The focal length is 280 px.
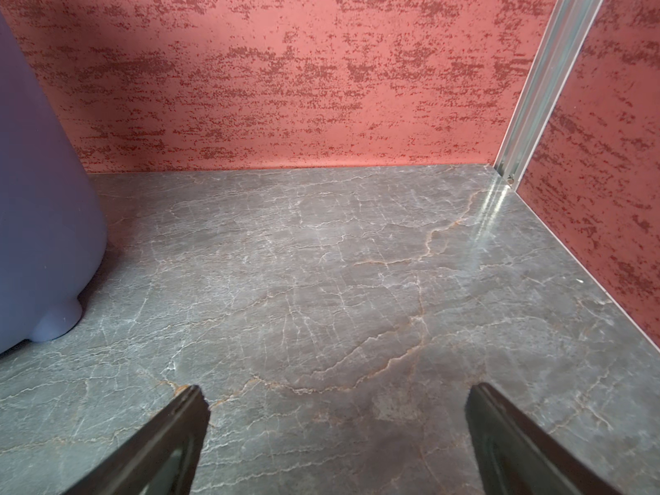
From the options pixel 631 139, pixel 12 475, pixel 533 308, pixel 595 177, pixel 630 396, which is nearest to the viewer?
pixel 12 475

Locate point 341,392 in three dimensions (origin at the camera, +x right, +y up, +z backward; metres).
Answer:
(0.008, -0.094, -0.194)

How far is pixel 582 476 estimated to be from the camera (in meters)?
0.054

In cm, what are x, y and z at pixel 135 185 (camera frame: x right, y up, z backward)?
(-27.1, 8.2, -39.0)

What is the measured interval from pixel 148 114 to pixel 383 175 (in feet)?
1.110

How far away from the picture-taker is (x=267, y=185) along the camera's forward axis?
1.246 feet

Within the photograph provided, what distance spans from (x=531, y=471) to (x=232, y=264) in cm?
26.2

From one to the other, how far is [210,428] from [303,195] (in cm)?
25.3

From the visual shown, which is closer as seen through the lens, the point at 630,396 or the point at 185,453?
the point at 185,453

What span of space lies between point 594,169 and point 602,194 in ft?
0.098

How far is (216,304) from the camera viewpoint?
0.247 meters

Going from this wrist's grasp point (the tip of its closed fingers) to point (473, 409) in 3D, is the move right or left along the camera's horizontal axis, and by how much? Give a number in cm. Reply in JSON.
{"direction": "right", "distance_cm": 4.6}

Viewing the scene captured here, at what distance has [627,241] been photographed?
0.938ft

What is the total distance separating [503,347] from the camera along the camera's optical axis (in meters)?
0.214

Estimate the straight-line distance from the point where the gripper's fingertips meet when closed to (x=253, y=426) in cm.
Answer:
11.5

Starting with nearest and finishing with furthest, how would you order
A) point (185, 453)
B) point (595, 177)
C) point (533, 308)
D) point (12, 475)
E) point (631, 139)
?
point (185, 453) → point (12, 475) → point (533, 308) → point (631, 139) → point (595, 177)

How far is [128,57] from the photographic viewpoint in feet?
1.129

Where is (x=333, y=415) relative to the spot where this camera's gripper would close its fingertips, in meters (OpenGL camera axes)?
(0.000, -0.053, -0.088)

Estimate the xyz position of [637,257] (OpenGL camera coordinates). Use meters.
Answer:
(0.313, -0.010, -0.278)

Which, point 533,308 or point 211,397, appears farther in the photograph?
point 533,308

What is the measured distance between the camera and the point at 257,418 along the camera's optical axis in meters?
0.184

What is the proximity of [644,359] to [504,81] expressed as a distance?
0.343m

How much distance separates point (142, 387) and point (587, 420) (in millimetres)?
300

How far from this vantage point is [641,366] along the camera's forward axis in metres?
0.201

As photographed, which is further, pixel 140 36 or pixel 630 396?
pixel 140 36

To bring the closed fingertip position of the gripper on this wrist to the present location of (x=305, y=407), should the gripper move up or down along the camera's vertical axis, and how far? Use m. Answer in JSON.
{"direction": "down", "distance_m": 0.051}

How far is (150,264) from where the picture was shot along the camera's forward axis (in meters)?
0.283
